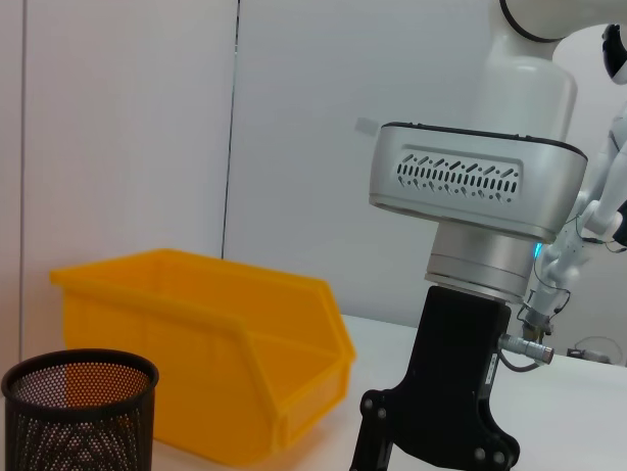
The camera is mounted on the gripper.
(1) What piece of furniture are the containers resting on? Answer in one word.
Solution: Table
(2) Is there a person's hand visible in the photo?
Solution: No, there isn't.
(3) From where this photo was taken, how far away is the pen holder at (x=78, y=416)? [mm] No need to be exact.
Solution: 314 mm
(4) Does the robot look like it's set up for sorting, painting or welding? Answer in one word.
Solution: Sorting
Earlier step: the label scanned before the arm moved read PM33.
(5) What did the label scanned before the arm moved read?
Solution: PM33
